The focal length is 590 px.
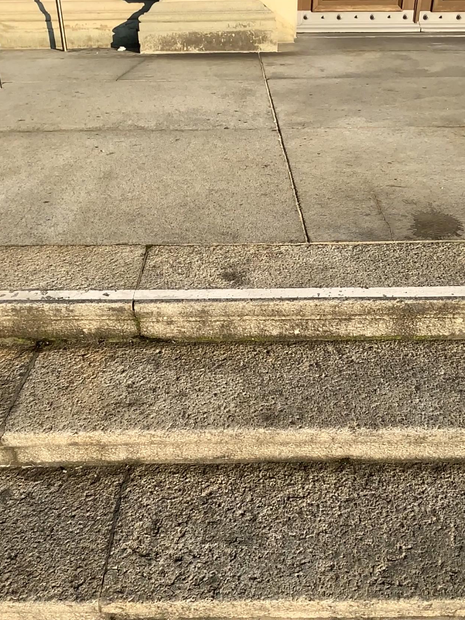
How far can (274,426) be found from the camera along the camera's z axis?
1.31m

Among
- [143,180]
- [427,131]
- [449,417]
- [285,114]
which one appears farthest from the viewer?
[285,114]

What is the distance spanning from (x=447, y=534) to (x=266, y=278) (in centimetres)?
73

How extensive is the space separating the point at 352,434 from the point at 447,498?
9.4 inches

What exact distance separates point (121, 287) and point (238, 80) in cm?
308

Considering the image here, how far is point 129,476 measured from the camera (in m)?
1.34

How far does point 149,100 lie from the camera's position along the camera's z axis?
142 inches

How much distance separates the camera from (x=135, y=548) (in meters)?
1.16

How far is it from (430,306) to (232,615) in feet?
2.83

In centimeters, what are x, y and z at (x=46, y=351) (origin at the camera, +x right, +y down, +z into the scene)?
(-48, 11, 153)

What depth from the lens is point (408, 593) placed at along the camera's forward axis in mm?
1081

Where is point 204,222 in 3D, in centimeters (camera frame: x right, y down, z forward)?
(-9, -28, 188)

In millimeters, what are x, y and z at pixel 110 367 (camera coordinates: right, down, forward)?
(-301, 142, 1457)

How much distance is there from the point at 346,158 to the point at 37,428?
5.64 feet

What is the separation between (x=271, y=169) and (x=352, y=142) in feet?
1.85

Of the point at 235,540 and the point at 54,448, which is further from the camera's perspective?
the point at 54,448

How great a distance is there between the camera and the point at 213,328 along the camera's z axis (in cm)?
153

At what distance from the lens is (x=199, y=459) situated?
53.7 inches

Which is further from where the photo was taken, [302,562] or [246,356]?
[246,356]

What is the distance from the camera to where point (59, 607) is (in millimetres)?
1099

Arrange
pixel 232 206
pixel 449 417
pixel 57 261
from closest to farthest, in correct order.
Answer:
pixel 449 417 < pixel 57 261 < pixel 232 206

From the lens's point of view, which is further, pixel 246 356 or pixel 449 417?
pixel 246 356

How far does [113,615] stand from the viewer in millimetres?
1172
